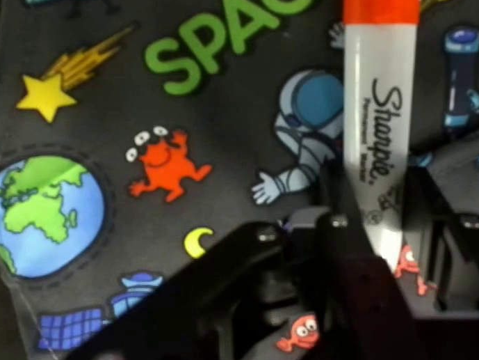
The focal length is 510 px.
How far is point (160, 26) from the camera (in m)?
0.159
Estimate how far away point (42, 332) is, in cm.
17.1
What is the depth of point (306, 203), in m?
0.177
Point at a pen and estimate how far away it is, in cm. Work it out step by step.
Location: (381, 62)
Edge pixels: (344, 82), (413, 86)
Span in the image = √((413 − 344)² + (86 − 82)²) = 69 px
True span ≈ 2.1 cm
Distance from the camera = focal length × true span ÷ span in the image = 510 × 2.1 ÷ 69 = 15.5 cm
